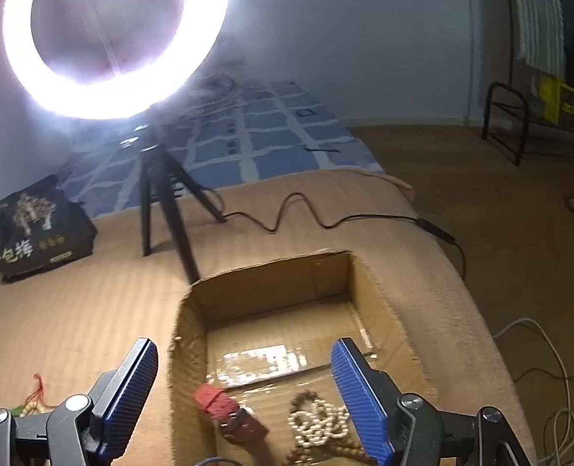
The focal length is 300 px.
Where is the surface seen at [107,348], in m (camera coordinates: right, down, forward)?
(-0.206, 0.132, 0.282)

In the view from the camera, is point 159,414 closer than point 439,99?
Yes

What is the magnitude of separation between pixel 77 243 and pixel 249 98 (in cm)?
93.7

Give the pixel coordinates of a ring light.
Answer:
(115, 28)

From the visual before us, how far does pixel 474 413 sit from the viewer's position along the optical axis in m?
0.198

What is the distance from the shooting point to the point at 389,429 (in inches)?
2.49

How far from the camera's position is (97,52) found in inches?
8.60

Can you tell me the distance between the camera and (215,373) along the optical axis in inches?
9.85

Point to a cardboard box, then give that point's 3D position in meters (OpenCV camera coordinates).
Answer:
(376,295), at (0.078, 0.052, 0.247)

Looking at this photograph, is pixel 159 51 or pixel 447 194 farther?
pixel 447 194

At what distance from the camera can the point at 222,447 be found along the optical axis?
0.196 meters

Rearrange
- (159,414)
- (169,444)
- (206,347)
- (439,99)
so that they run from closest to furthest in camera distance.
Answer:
(169,444)
(159,414)
(206,347)
(439,99)

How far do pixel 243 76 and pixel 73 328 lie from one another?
97.5 cm

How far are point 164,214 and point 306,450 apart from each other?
0.943ft

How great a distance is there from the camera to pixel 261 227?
42.9cm

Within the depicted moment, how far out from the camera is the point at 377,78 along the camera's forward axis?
1.471 metres

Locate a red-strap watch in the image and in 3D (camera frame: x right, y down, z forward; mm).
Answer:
[230,411], at (-35, 120, 173)

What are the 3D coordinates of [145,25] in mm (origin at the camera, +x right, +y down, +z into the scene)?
(-122, -202, 209)

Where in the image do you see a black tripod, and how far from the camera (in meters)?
(173, 214), 0.329 meters

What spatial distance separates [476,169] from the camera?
1.194m

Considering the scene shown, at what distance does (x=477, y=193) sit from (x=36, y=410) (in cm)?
142.1

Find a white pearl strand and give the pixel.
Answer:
[321,426]
